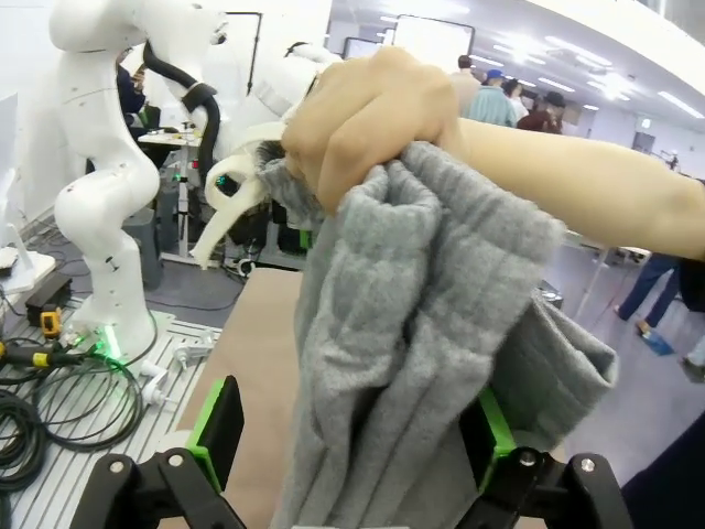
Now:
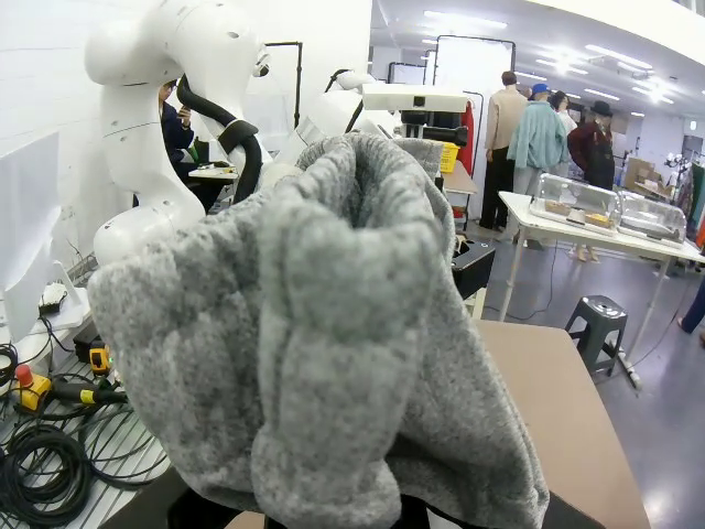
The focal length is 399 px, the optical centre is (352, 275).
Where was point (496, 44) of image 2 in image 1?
[455, 27]
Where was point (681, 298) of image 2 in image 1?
[618, 286]
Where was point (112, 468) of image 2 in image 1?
[66, 431]
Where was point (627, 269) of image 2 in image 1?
[567, 255]
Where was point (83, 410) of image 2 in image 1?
[36, 374]
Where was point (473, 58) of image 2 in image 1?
[430, 40]
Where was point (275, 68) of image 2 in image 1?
[233, 37]
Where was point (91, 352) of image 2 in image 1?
[43, 315]
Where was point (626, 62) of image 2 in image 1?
[585, 56]
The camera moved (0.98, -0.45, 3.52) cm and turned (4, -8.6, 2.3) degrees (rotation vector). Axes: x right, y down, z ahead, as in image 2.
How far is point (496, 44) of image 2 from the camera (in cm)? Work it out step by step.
In image 1: (455, 27)
Lens distortion: too large to triangulate
Estimated depth ≈ 365.8 cm
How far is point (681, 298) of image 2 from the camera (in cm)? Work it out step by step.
In image 1: (618, 286)
Lens distortion: too large to triangulate
Estimated depth ≈ 291.6 cm
